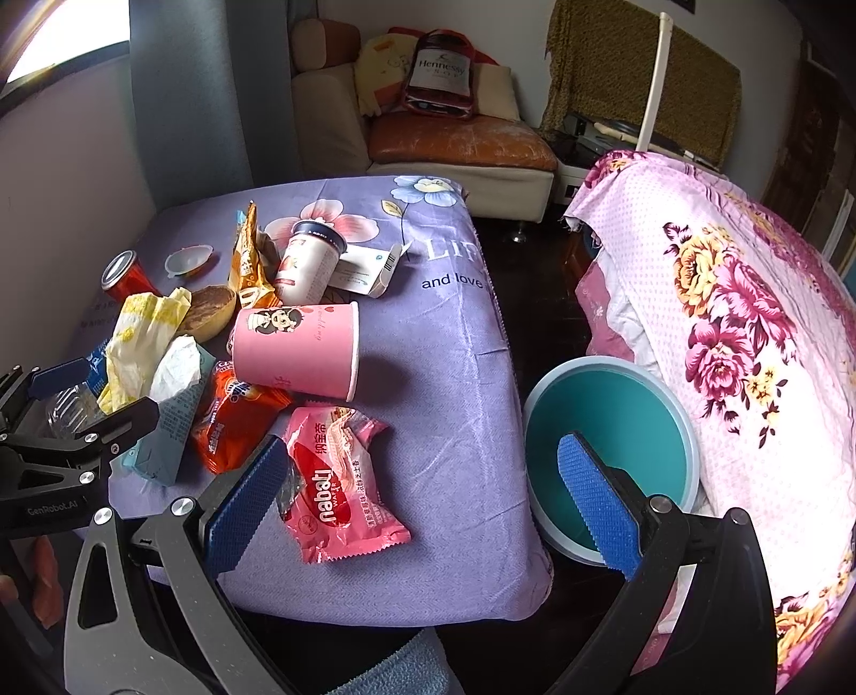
Q1. Hey, the place where the pink cup seen at <292, 348> is: how would the pink snack wrapper seen at <337, 517> have to move to get there, in the camera's left/right, up/down and forward/back? [cm] Use signs: + is right and up and forward.
A1. -3, +10, +2

Q2. Is the pink cup small enough across to fit between gripper fingers set to 3 cm?
A2. No.

